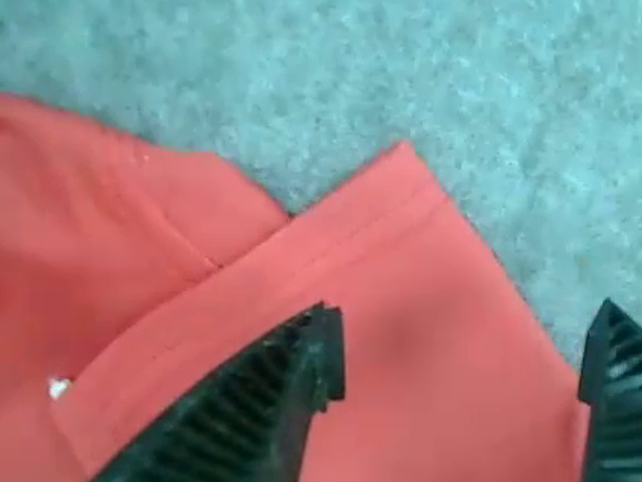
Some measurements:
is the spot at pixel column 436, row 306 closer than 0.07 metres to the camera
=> No.
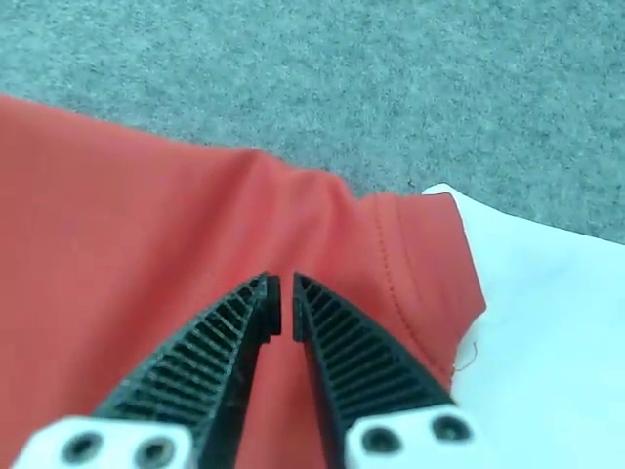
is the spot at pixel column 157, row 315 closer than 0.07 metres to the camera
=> No.
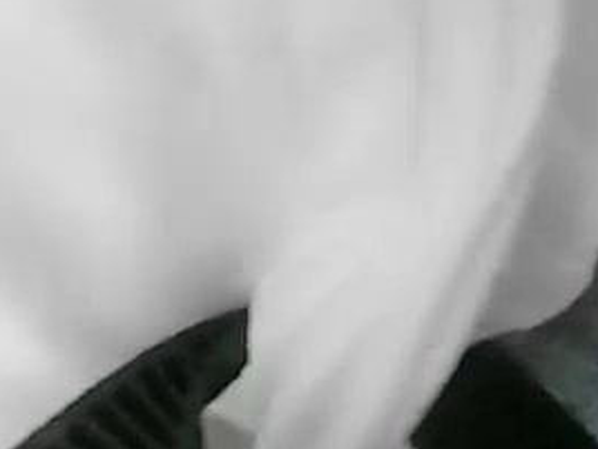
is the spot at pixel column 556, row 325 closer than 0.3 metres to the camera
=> Yes.
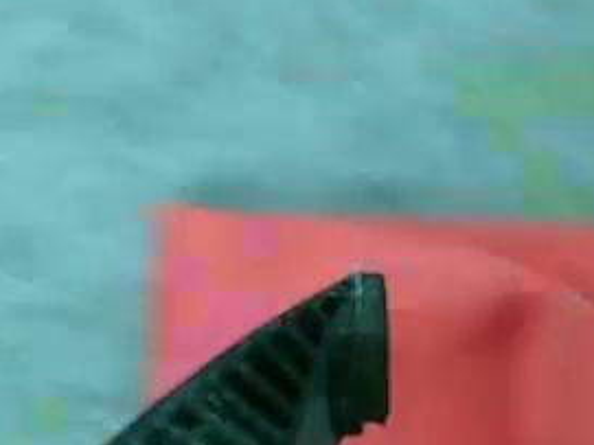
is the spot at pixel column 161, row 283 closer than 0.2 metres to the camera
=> No.
